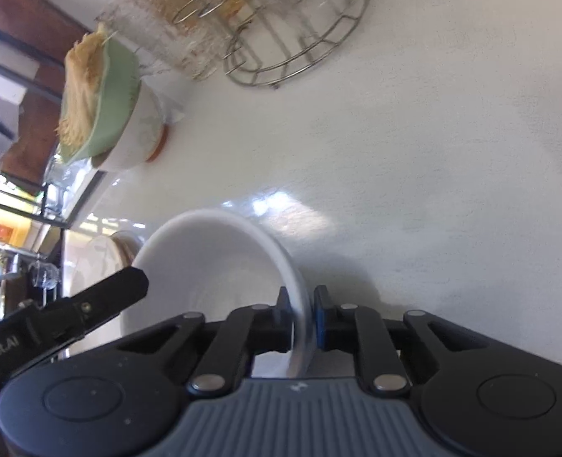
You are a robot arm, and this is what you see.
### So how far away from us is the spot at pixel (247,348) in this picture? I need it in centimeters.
7.6

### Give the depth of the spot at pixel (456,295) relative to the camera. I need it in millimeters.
137

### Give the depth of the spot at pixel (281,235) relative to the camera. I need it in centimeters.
21.2

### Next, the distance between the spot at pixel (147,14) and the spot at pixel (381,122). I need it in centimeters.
28.2

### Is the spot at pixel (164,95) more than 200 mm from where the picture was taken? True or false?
True

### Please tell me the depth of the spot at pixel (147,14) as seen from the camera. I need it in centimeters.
25.7

